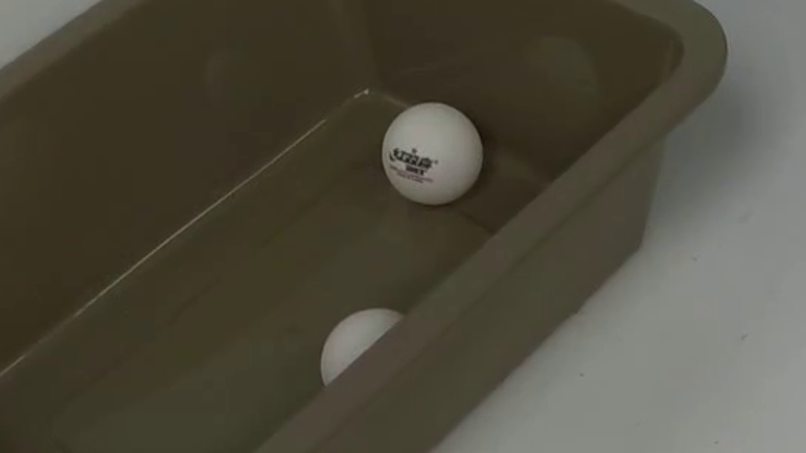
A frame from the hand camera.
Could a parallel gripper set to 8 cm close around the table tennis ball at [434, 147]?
yes
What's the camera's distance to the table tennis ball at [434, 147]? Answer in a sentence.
The z-distance from the camera to the table tennis ball at [434, 147] is 20.1 in.
